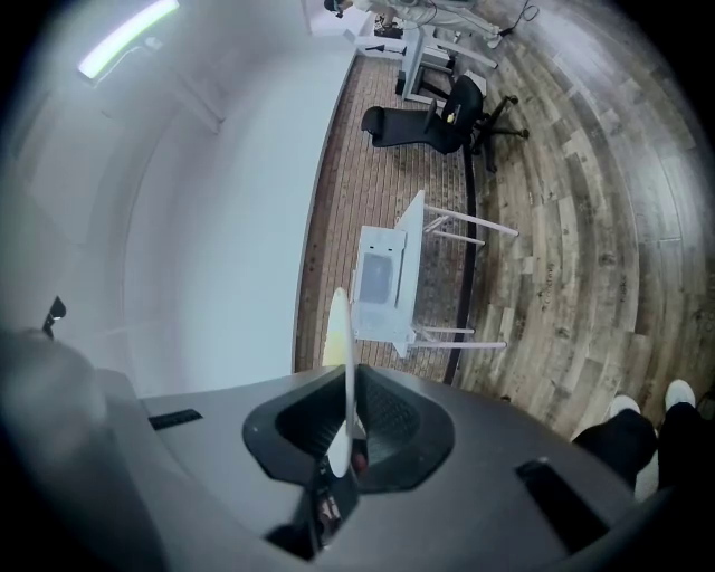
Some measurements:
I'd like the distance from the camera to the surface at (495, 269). Approx. 41.8 inches
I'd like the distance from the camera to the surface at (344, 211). Approx. 51.7 inches
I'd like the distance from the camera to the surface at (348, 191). Approx. 51.3 inches
